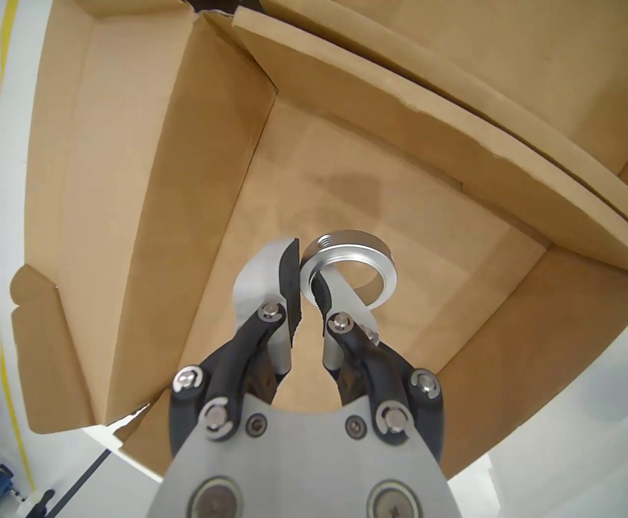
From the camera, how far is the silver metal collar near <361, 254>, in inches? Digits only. 4.4
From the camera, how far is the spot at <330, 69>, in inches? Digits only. 3.4
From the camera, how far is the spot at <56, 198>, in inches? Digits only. 9.4
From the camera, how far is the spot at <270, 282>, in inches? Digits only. 3.7
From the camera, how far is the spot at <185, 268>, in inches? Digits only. 6.8
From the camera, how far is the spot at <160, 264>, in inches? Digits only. 5.9
